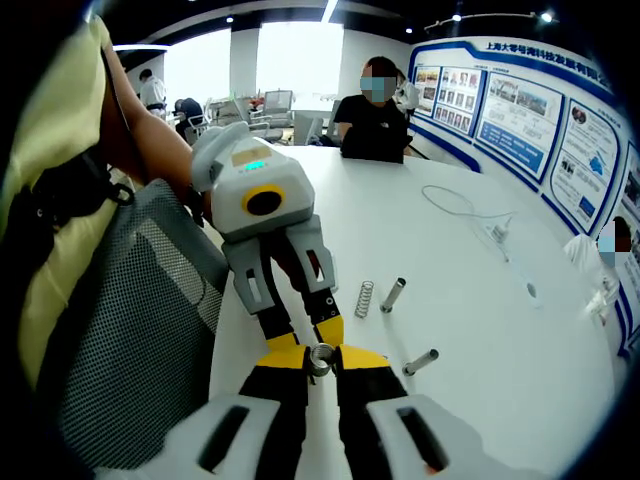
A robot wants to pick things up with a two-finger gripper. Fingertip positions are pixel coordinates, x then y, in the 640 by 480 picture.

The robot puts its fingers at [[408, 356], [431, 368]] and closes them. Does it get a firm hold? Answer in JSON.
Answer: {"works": true}

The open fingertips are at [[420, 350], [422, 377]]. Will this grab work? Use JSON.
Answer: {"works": true}

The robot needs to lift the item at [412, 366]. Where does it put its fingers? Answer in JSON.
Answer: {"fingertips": [[408, 381], [430, 347]]}

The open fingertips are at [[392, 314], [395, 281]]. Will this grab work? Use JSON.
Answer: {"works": true}

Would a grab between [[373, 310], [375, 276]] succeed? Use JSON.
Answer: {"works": false, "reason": "misses"}

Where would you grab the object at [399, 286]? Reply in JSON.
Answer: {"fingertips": [[392, 282], [394, 313]]}

